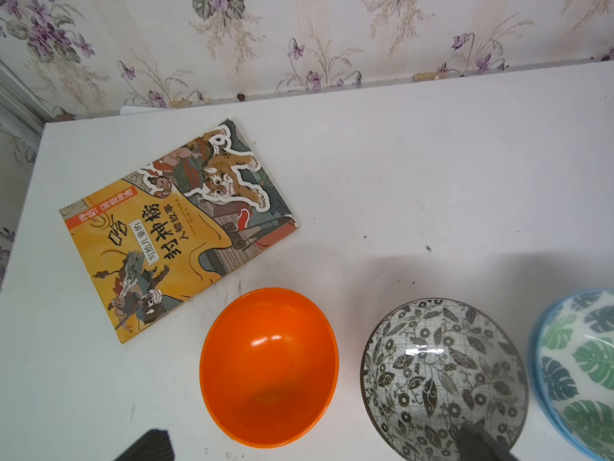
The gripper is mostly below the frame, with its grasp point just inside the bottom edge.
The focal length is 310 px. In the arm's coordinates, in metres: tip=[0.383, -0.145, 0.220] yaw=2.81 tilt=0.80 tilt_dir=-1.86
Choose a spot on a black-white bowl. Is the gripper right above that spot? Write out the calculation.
Black-white bowl: at (443, 382)
Going straight down, the gripper lands at: (323, 407)
Offset right in the picture ≈ 0.105 m
Offset up in the picture ≈ 0.015 m
Picture right, in the arm's axes = (cos(yaw), sin(yaw)) = (cos(2.81), sin(2.81)) = (-0.946, 0.326)
Picture up, in the arm's axes = (-sin(yaw), cos(yaw)) = (-0.326, -0.946)
Move = offset right × picture right + offset up × picture up = 0.105 × (-0.946, 0.326) + 0.015 × (-0.326, -0.946) = (-0.104, 0.020) m
New position = tip + move = (0.383, -0.145) + (-0.104, 0.020) = (0.279, -0.125) m
Distance to move = √((-0.104)² + 0.020²) = 0.106 m
Lined up (within 0.02 m)? 0.106 ≥ 0.02, so no
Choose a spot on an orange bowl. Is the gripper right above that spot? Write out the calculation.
Orange bowl: at (269, 366)
Going straight down, the gripper lands at: (323, 407)
Offset right in the picture ≈ -0.051 m
Offset up in the picture ≈ 0.029 m
Picture right, in the arm's axes = (cos(yaw), sin(yaw)) = (cos(2.81), sin(2.81)) = (-0.946, 0.326)
Picture up, in the arm's axes = (-sin(yaw), cos(yaw)) = (-0.326, -0.946)
Move = offset right × picture right + offset up × picture up = -0.051 × (-0.946, 0.326) + 0.029 × (-0.326, -0.946) = (0.039, -0.044) m
New position = tip + move = (0.383, -0.145) + (0.039, -0.044) = (0.422, -0.189) m
Distance to move = √(0.039² + (-0.044)²) = 0.059 m
Lined up (within 0.02 m)? 0.059 ≥ 0.02, so no
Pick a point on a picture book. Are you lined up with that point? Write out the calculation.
Picture book: at (177, 226)
Going straight down, the gripper lands at: (323, 407)
Offset right in the picture ≈ -0.172 m
Offset up in the picture ≈ 0.180 m
Picture right, in the arm's axes = (cos(yaw), sin(yaw)) = (cos(2.81), sin(2.81)) = (-0.946, 0.326)
Picture up, in the arm's axes = (-sin(yaw), cos(yaw)) = (-0.326, -0.946)
Move = offset right × picture right + offset up × picture up = -0.172 × (-0.946, 0.326) + 0.180 × (-0.326, -0.946) = (0.104, -0.226) m
New position = tip + move = (0.383, -0.145) + (0.104, -0.226) = (0.487, -0.371) m
Distance to move = √(0.104² + (-0.226)²) = 0.249 m
Lined up (within 0.02 m)? 0.249 ≥ 0.02, so no
